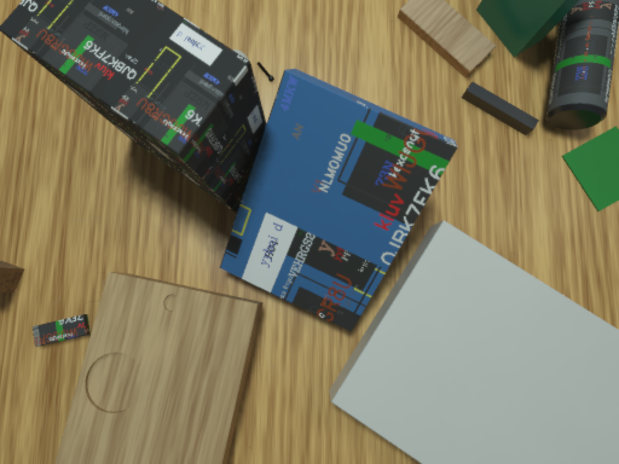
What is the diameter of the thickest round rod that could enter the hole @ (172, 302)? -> 0.016 metres.
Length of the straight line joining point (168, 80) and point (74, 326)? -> 0.288 metres.
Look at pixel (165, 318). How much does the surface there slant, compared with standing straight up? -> 89 degrees.
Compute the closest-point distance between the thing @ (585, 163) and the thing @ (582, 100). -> 0.017 metres.
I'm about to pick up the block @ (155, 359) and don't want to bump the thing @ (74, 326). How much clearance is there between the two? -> 0.020 metres.
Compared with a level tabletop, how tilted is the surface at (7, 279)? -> 90 degrees.
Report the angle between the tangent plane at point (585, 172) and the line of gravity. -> 90 degrees.
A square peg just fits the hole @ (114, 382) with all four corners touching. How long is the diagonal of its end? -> 0.053 metres.
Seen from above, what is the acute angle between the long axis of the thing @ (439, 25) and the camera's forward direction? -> 45 degrees.
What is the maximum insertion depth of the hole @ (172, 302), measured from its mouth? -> 0.003 metres.
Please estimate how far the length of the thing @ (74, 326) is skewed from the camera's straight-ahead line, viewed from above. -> 77 degrees.
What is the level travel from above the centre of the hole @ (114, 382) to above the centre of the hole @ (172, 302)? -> 0.087 metres.
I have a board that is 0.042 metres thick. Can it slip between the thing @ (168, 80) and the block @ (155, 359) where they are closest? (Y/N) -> Y.
